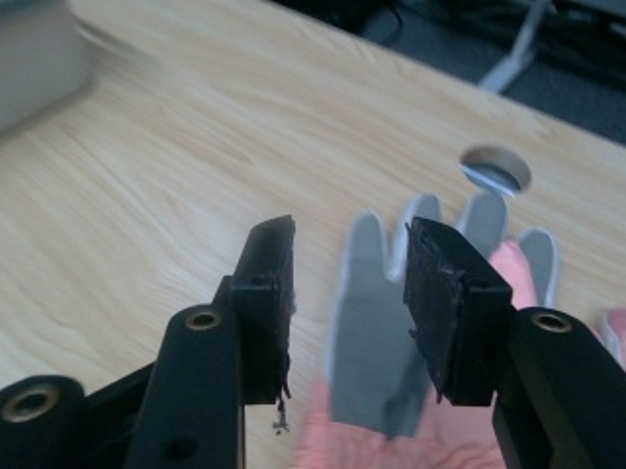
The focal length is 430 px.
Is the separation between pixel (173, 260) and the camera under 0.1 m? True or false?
false
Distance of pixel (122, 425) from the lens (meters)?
0.063 m
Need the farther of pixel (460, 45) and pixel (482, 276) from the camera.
pixel (460, 45)
